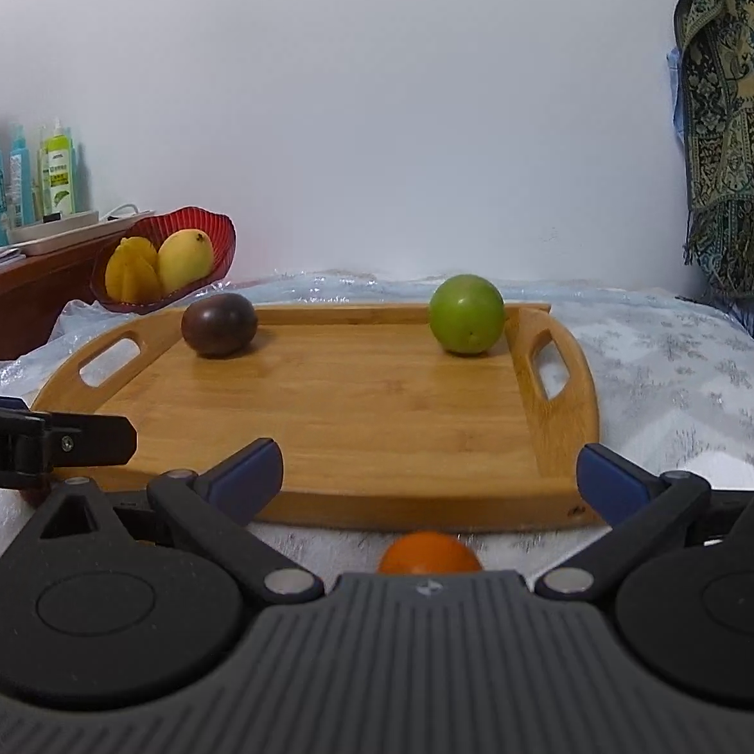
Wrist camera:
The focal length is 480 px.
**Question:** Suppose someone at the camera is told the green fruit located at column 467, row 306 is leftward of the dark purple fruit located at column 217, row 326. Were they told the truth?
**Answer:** no

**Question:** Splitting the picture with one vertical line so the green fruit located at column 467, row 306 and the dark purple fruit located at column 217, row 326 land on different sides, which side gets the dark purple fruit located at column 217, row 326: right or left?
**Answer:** left

